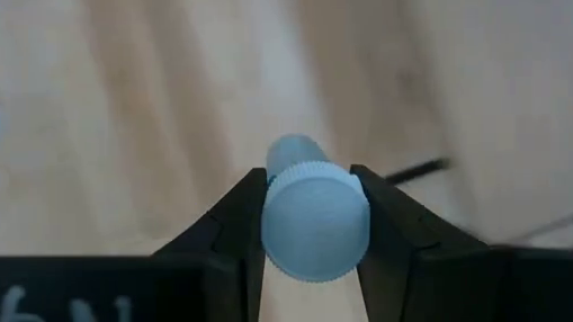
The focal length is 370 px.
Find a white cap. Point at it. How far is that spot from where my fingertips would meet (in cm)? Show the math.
Where the fingertips would meet: pixel (302, 184), depth ≈ 10.9 cm
White cap: pixel (315, 209), depth ≈ 8.0 cm
Forward = object depth - fingertip depth = 8.0 - 10.9 = -2.9 cm
Right of the fingertips ≈ 0.0 cm
Down from the fingertips ≈ 0.1 cm
Total distance = √(forward² + right² + down²) = √((-2.9)² + 0.0² + 0.1²) = 2.9 cm
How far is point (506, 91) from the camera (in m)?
0.189
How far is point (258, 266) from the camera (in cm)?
8.3
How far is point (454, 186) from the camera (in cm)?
34.6
